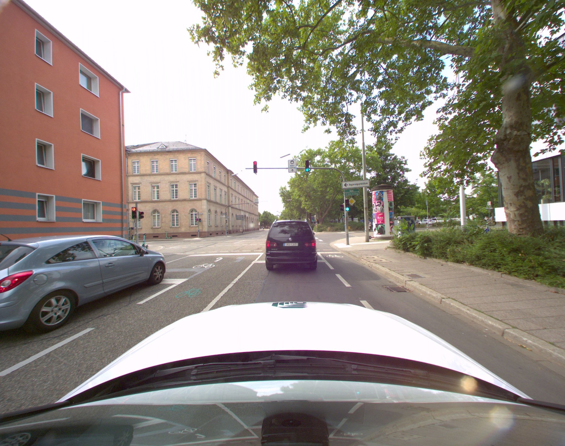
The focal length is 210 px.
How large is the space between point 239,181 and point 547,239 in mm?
54644

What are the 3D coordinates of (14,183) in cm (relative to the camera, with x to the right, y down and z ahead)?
(-1239, -172, 964)

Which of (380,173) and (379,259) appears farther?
(380,173)

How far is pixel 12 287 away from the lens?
9.62 ft

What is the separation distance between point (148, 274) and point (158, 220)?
32.4 meters

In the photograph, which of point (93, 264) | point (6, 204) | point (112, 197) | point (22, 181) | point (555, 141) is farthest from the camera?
point (112, 197)

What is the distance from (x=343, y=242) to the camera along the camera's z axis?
16.6 m

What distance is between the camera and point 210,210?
3502 centimetres

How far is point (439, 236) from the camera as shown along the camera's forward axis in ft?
25.0

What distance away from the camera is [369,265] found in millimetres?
7811

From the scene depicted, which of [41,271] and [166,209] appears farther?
[166,209]

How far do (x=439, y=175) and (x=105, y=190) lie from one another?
2037 cm

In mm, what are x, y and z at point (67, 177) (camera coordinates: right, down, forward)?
(-12369, -2454, 11967)

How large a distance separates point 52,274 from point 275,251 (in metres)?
4.69

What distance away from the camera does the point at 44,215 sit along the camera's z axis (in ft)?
37.0

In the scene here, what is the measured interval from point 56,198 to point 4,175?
2.20m

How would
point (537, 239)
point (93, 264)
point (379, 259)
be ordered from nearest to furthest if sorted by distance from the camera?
point (93, 264)
point (537, 239)
point (379, 259)

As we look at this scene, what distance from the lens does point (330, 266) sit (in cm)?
762

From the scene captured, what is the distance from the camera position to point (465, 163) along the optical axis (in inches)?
320

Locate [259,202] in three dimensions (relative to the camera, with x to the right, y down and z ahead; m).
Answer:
(-4.55, -3.31, 36.26)

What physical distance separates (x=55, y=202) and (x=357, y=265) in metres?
15.6

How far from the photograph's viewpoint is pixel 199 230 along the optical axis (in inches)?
1289

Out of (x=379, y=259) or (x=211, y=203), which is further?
(x=211, y=203)
